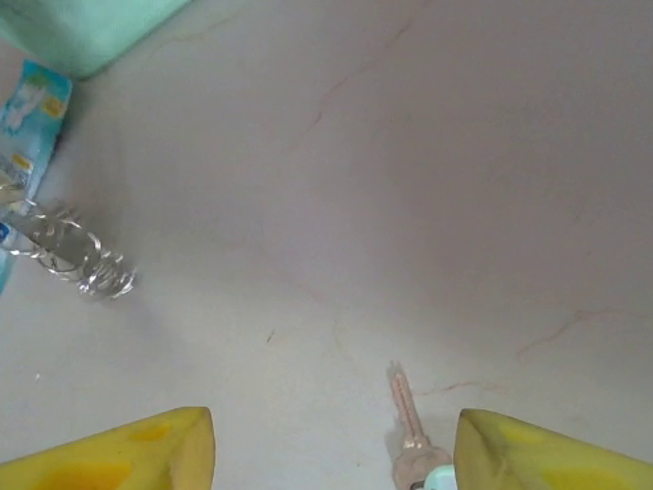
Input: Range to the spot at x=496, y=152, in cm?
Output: 23.0 cm
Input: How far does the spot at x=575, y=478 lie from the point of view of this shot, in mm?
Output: 71 mm
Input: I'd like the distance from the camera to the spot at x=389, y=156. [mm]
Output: 256 mm
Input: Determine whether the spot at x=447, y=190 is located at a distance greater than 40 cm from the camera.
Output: no
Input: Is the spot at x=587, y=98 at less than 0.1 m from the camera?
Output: no
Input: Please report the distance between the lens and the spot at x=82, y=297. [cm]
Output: 35.0 cm
